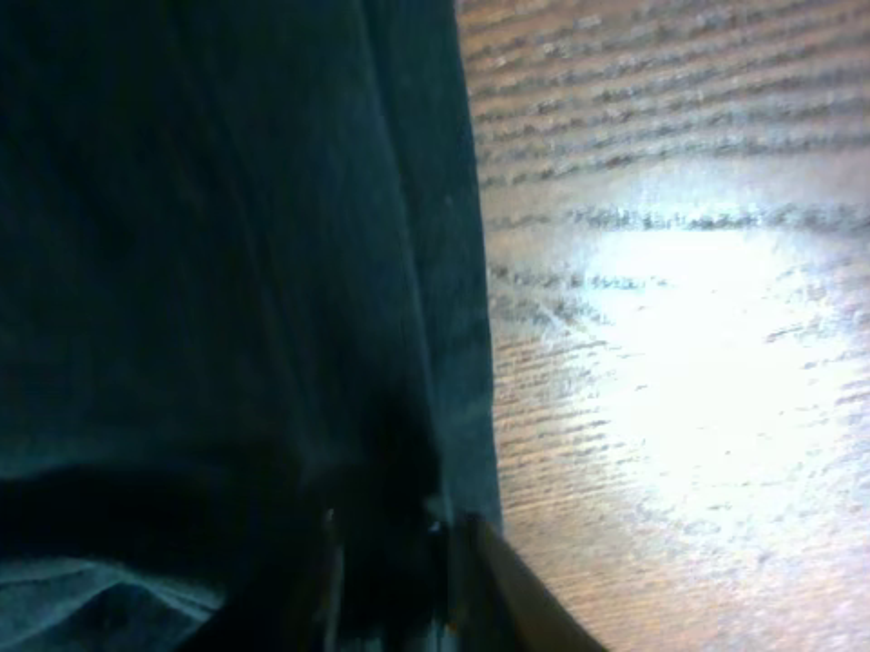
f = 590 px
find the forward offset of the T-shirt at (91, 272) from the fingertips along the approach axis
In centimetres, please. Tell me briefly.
0.8 cm forward.
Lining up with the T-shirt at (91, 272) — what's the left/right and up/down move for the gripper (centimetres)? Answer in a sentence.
Move 4.4 cm to the left and 4.3 cm up to align with the T-shirt at (91, 272).
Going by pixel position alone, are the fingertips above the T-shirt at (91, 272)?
No.
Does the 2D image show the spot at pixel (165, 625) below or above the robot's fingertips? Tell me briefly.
The spot at pixel (165, 625) appears below the robot's fingertips in the 2D image.
